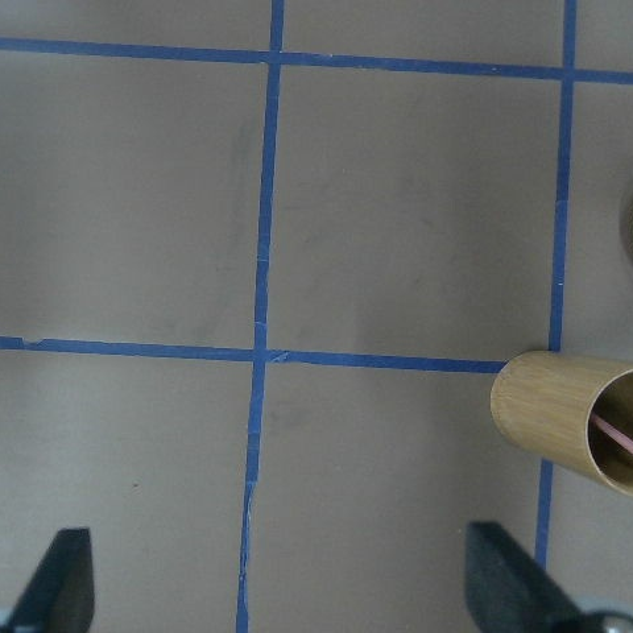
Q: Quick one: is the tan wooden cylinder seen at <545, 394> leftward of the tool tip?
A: No.
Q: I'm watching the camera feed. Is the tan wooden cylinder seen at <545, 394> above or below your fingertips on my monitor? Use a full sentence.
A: The tan wooden cylinder seen at <545, 394> appears above the fingertips in the image.
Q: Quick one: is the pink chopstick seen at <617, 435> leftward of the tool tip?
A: No.
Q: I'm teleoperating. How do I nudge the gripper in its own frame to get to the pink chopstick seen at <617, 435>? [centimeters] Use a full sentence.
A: Move 24.3 cm to the right, 4.7 cm down and 23.9 cm forward.
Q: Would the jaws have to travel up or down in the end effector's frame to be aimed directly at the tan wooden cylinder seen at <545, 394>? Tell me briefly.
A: You'd move down.
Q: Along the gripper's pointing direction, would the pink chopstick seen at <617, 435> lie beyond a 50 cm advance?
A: No.
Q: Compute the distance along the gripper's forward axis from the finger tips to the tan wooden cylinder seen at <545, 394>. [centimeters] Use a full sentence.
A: The along-axis distance from the fingertips to the tan wooden cylinder seen at <545, 394> works out to 25.3 cm.
